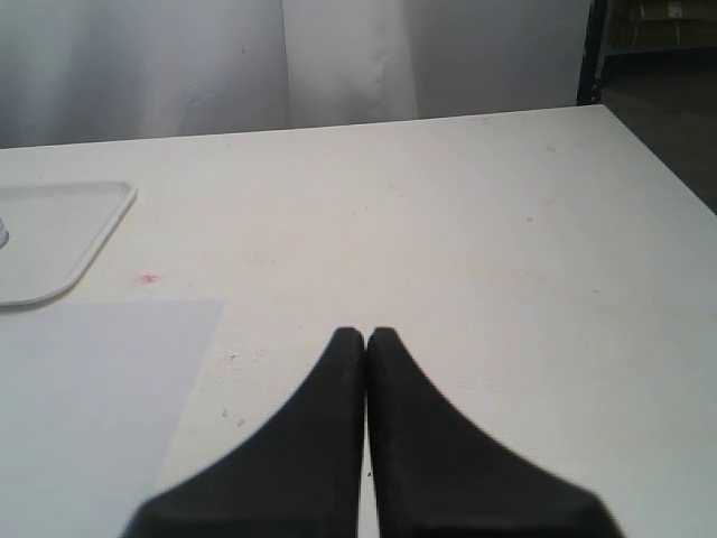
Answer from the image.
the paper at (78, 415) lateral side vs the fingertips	Left
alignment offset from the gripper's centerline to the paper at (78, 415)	16.6 cm left, 13.7 cm down
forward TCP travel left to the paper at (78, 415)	17.7 cm
